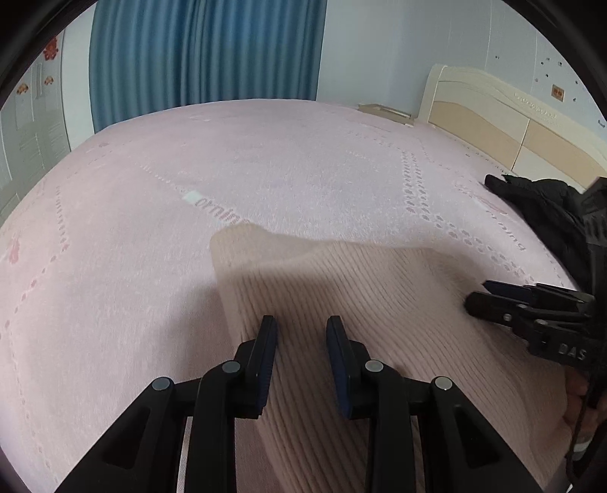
(1) Locate a pink bedspread and estimate the distance from the camera (centimetres). Don't guess: give 'not visible' if it isn't shown.
Solution: (265, 160), 40.0 cm
